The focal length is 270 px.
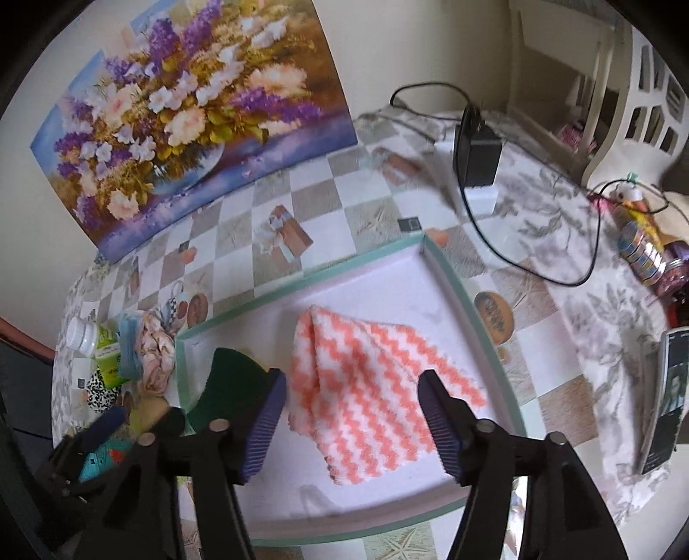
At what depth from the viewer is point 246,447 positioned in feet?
0.226

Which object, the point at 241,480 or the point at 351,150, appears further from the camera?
the point at 351,150

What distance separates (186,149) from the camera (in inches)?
12.30

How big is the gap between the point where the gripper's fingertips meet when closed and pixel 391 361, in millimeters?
73

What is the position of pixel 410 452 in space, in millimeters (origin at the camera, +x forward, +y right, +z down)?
(188, 50, 121)

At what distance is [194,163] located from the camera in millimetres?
335

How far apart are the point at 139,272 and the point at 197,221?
157 millimetres

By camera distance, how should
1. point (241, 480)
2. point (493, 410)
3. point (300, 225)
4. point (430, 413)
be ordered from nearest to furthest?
point (241, 480), point (430, 413), point (493, 410), point (300, 225)

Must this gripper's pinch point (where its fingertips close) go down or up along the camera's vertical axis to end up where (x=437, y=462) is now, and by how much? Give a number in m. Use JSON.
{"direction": "down", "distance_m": 0.097}

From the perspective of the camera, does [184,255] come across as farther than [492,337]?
Yes

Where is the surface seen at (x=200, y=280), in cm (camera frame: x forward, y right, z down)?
(32.1, -20.3, -3.1)

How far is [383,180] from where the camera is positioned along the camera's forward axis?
318mm

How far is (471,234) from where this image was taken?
0.871ft

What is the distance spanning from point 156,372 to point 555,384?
0.439m

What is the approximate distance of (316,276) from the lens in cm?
25.3

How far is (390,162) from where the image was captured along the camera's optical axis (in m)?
0.332

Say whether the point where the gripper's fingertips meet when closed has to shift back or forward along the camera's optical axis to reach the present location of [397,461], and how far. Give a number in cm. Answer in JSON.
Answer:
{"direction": "forward", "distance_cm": 5.9}

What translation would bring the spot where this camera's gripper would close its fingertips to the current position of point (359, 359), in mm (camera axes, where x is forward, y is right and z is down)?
(58, 6, 4)

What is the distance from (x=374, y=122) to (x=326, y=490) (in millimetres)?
530

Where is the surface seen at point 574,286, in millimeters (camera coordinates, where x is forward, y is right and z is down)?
(212, 247, -18)

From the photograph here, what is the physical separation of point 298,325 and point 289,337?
0.222ft

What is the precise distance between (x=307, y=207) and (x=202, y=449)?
31.1cm

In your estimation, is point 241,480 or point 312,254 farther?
point 312,254

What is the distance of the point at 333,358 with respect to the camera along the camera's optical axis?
0.182 metres

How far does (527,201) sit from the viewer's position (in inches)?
10.53

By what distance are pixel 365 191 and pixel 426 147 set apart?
132 millimetres

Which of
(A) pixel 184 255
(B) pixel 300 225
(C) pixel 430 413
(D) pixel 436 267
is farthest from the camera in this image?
(A) pixel 184 255
